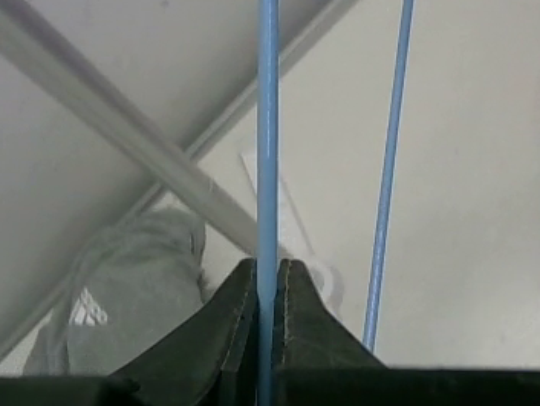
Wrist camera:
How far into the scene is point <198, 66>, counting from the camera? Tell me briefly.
It's about 26.3 in away.
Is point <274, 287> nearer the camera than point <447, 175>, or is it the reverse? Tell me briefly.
Point <274, 287>, I think.
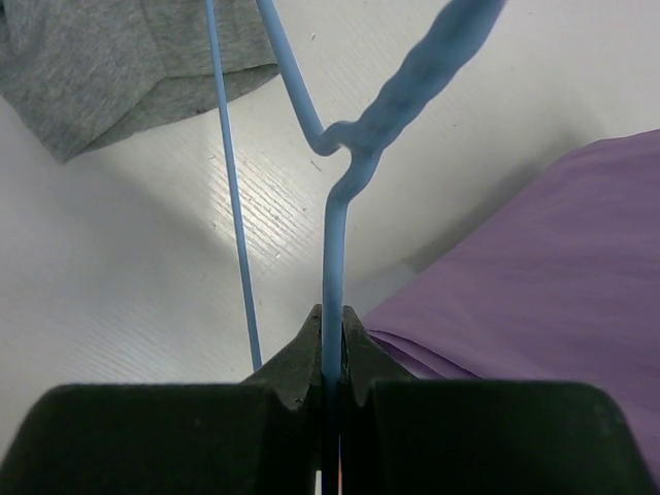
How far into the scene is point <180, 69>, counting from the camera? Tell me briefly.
It's about 9.1 in away.
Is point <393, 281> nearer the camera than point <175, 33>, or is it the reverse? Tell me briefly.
Point <175, 33>, I think.
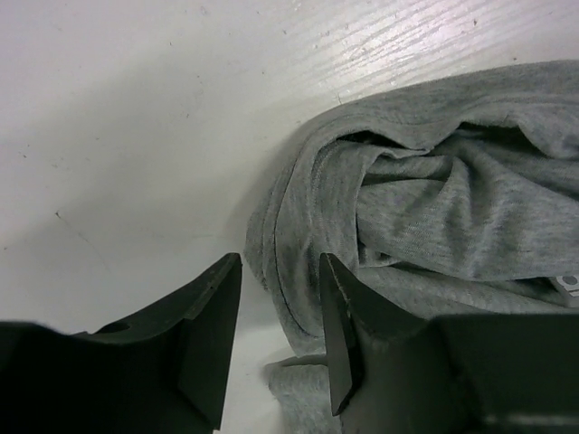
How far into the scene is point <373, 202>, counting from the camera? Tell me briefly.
It's about 5.9 in away.
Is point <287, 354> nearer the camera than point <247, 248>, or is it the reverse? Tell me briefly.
Point <247, 248>, I think.
